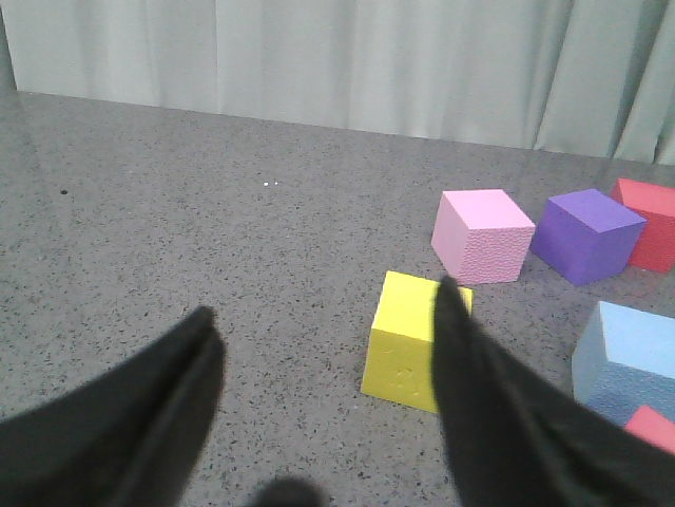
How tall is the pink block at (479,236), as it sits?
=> Roughly 6.0 cm
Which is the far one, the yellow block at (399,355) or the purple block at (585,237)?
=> The purple block
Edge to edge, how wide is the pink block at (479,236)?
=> Roughly 9.0 cm
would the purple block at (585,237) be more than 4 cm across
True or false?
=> True
